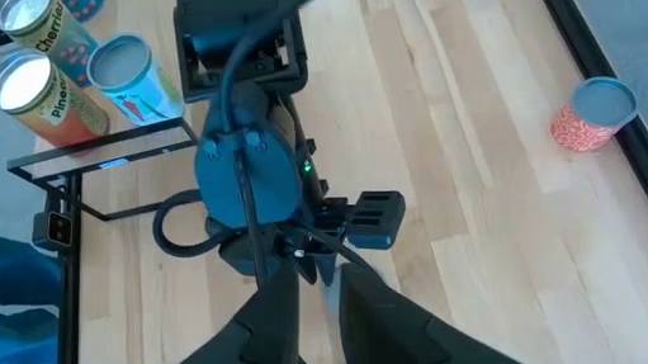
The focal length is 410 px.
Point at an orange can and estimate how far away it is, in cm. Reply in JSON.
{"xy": [33, 91], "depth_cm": 37.3}
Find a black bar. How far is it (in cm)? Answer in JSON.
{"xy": [638, 146], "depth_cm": 46.4}
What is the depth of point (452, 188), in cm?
50.8
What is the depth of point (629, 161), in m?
0.471
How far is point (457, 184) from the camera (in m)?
0.509
